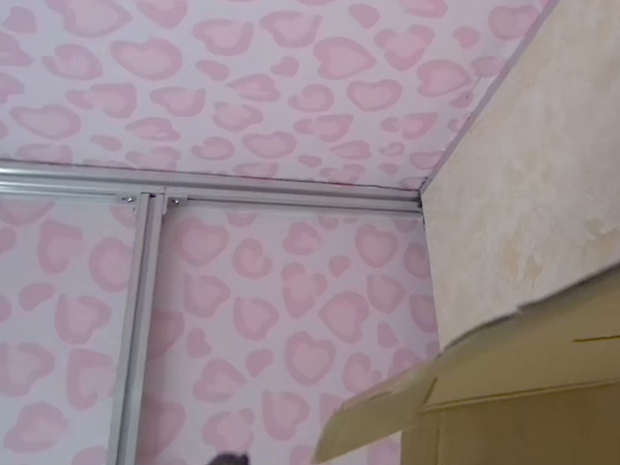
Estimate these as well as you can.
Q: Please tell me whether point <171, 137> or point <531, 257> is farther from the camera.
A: point <171, 137>
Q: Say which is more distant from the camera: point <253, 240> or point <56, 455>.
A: point <253, 240>
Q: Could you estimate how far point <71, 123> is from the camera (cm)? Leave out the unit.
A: 81.7
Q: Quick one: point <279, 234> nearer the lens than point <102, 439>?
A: No
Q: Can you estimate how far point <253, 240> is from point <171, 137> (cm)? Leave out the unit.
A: 18.8
